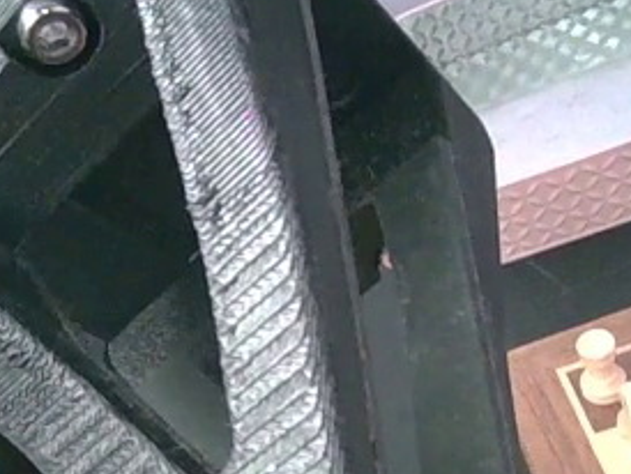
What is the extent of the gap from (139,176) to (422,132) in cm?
3.6

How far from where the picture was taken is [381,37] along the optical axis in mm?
120

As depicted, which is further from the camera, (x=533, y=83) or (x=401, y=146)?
(x=533, y=83)

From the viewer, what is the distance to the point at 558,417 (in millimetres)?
360

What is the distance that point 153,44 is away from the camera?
0.09m

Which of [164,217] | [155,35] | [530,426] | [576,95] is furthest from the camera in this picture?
[576,95]

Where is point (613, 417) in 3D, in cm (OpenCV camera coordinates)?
(11.3, 6.9, 35.2)

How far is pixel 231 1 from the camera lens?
0.08m

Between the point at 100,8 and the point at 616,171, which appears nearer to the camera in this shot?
the point at 100,8

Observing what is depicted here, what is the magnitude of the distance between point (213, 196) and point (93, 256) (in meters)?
0.04

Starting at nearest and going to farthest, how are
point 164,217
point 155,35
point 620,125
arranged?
1. point 155,35
2. point 164,217
3. point 620,125

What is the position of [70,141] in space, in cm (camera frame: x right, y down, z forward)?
(-2.8, -1.1, 10.0)

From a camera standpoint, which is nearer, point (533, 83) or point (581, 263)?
point (581, 263)

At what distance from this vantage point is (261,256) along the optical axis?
0.260 ft

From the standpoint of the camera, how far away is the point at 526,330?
0.42 m

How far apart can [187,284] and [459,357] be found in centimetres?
4.5

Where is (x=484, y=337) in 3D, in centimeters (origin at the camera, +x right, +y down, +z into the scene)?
(1.8, 1.1, 9.6)

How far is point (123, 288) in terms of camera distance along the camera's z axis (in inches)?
4.77

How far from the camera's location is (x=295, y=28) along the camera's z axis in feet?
0.29

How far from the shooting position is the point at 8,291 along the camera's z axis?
0.10 metres

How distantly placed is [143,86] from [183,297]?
0.119 feet

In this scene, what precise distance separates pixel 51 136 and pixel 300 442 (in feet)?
0.15
